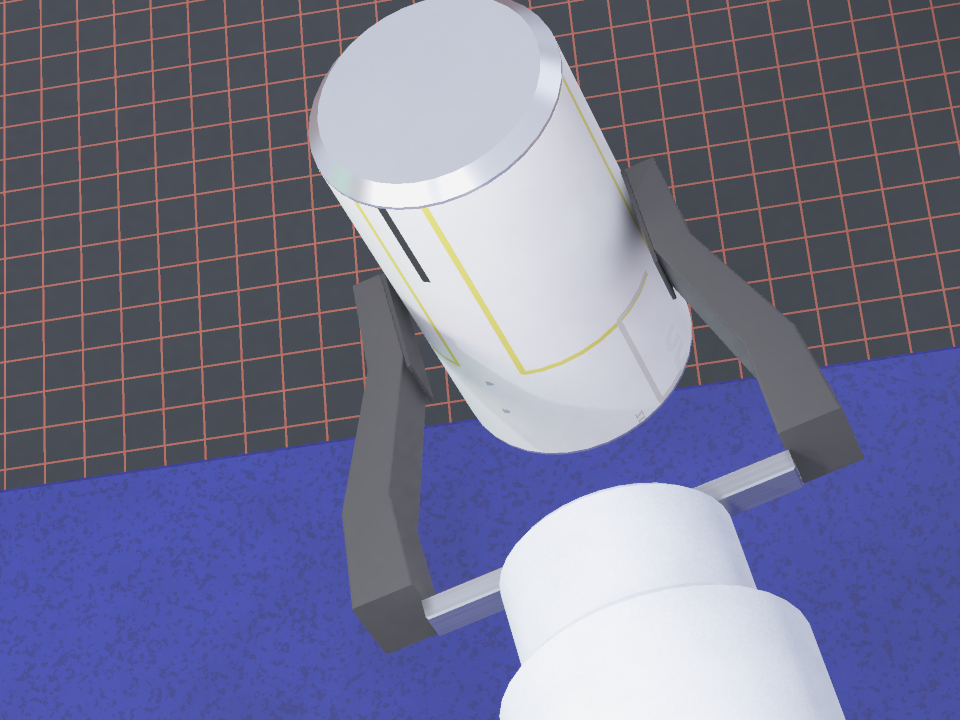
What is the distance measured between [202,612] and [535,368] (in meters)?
0.27

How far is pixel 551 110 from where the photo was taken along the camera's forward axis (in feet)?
2.21

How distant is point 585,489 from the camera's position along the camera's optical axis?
0.96 metres

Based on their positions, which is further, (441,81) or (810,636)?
(441,81)

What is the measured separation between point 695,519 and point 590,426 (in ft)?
0.36

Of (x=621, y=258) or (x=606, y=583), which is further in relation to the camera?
(x=621, y=258)

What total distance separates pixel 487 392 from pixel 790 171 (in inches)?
48.00

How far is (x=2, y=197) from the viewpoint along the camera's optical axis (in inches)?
80.08

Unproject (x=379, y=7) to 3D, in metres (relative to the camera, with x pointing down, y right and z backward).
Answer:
(-0.257, -0.073, -2.058)

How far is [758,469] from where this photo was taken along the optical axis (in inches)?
26.04

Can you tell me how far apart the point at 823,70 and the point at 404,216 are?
132.9 cm

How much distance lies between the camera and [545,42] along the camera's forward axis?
0.68 meters

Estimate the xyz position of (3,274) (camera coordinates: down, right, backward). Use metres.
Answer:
(-0.061, -0.338, -2.003)

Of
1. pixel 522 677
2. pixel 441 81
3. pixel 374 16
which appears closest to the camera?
pixel 522 677

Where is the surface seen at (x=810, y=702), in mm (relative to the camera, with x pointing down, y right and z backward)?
(74, 71, -608)

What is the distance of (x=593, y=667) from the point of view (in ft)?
2.00

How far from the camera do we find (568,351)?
0.72 m

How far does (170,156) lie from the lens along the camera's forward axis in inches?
79.79

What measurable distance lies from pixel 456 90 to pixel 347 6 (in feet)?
4.58

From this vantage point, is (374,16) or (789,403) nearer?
(789,403)

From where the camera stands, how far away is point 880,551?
92.8 centimetres

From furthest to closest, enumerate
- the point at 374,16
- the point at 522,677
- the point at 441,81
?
1. the point at 374,16
2. the point at 441,81
3. the point at 522,677

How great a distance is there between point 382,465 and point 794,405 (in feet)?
0.34
